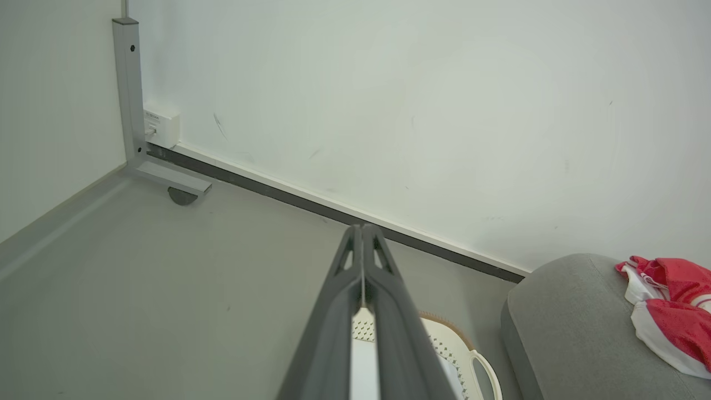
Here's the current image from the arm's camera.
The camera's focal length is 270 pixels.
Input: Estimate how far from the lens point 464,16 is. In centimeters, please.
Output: 54.0 cm
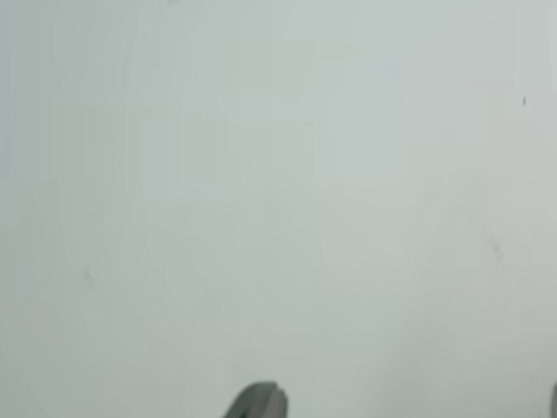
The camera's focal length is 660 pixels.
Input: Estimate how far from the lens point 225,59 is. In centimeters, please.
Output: 61.0 cm
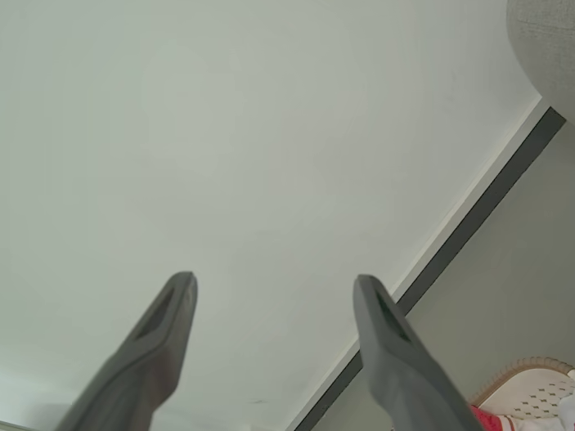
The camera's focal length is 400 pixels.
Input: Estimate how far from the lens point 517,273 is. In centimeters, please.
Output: 64.9 cm
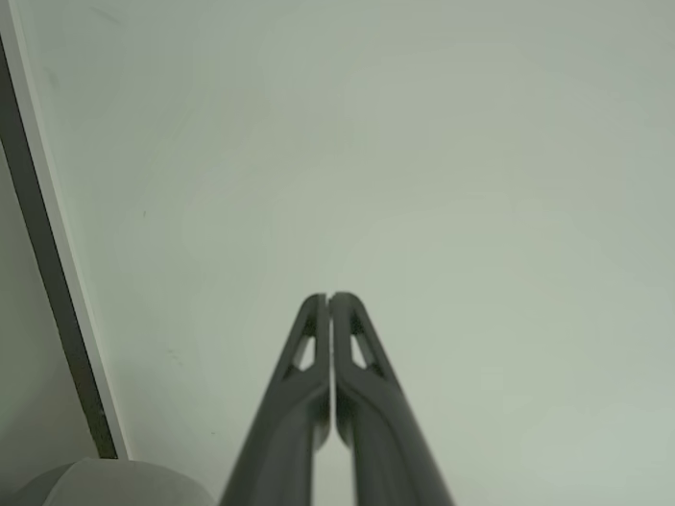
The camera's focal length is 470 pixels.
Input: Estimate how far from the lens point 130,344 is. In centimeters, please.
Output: 84.4 cm
